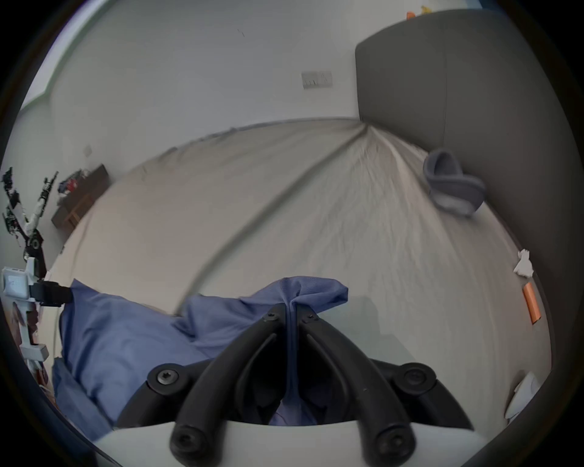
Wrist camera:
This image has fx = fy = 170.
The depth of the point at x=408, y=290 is 15.8 centimeters.
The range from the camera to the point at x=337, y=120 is 81.3 centimeters.
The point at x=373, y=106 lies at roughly 65.1 centimeters from the camera.
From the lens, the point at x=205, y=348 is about 13.0 centimeters away.
